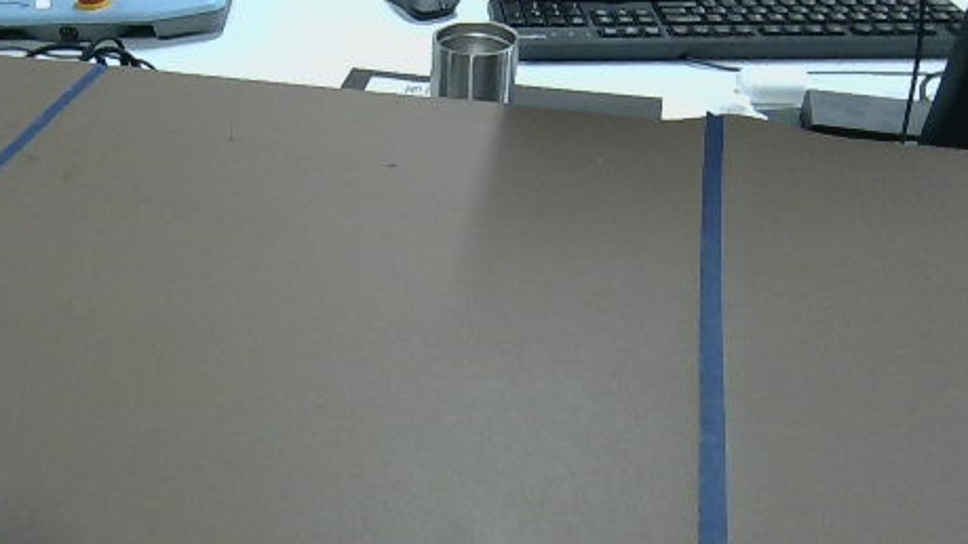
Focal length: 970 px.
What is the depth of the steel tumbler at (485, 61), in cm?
63.5
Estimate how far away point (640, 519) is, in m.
0.361
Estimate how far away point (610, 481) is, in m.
0.375
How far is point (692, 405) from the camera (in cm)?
40.5
